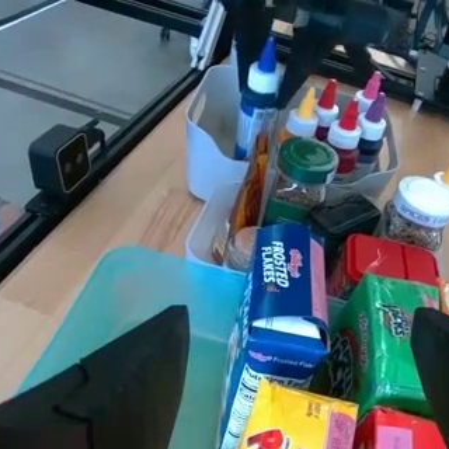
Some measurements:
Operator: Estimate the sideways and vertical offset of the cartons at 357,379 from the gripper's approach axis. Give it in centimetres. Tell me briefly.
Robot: Move 3.5 centimetres to the right and 8.2 centimetres down.
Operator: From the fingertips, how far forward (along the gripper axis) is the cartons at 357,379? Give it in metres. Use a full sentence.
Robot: Counting only the direction the gripper points, the cartons at 357,379 is ahead of the jaw tips by 0.091 metres.
